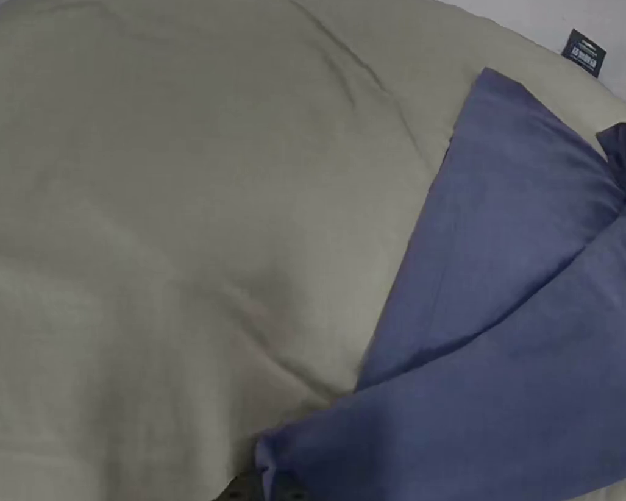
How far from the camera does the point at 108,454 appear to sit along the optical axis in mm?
98

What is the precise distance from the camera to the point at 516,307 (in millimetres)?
190

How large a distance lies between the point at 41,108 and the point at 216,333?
24.8 cm

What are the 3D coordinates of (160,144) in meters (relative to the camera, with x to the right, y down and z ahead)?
(-0.087, -0.067, 0.189)

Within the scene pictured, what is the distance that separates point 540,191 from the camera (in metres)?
0.236

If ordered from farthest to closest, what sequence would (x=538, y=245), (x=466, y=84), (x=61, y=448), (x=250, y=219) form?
1. (x=466, y=84)
2. (x=538, y=245)
3. (x=250, y=219)
4. (x=61, y=448)

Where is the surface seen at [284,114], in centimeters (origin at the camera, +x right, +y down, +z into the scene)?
(-1.6, -8.9, 21.8)

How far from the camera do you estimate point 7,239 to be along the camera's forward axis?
5.46 inches

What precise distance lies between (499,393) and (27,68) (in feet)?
1.650

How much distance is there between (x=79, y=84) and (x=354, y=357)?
30.1cm

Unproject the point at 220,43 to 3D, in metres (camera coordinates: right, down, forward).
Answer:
(-0.078, -0.199, 0.287)

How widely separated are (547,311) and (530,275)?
0.026 metres

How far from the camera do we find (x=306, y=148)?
200 millimetres

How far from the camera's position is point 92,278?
13.5cm

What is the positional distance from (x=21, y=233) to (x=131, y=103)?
0.122 m

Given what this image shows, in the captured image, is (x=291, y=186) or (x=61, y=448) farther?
(x=291, y=186)

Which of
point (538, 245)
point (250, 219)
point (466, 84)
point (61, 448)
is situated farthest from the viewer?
point (466, 84)

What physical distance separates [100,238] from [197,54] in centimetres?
20.7

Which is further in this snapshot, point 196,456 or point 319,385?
point 319,385

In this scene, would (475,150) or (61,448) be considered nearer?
(61,448)

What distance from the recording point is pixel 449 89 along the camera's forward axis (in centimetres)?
29.7

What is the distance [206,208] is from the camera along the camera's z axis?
16.4 centimetres

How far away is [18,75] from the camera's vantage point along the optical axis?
0.254m
